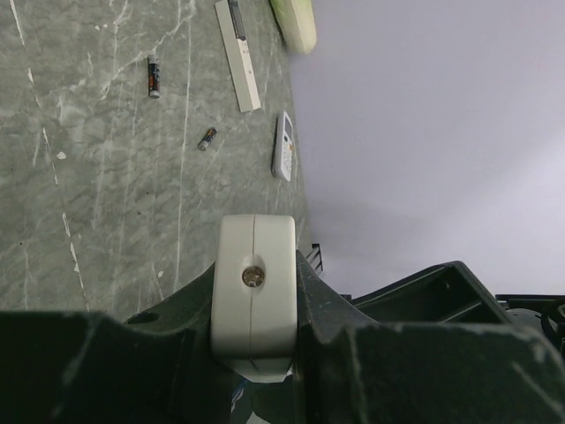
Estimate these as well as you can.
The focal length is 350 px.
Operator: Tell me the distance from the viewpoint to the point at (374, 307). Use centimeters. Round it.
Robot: 16 cm
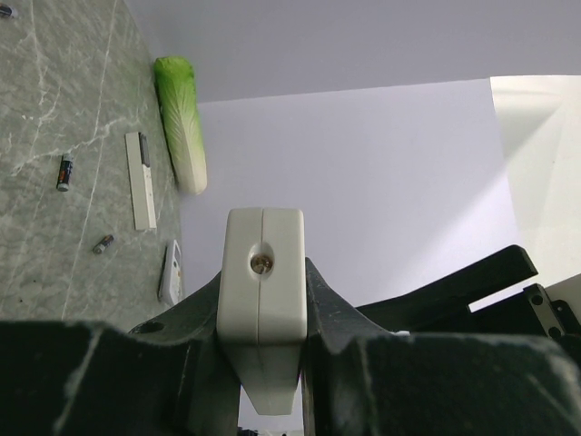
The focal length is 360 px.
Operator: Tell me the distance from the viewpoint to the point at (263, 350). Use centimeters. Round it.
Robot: 8 cm
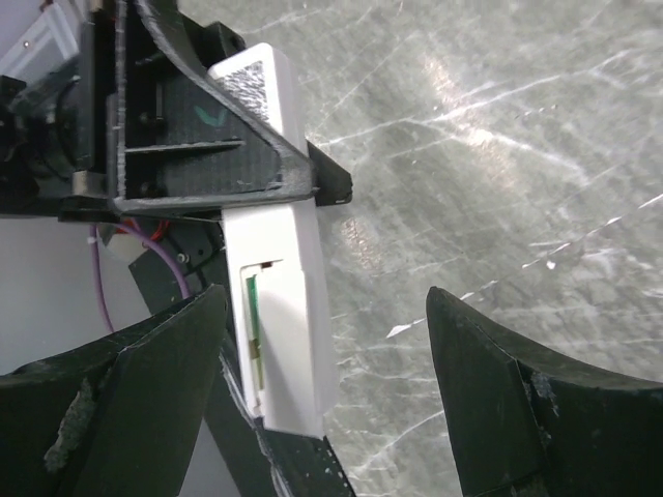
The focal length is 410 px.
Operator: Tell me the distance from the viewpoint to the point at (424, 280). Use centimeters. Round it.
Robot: 36 cm
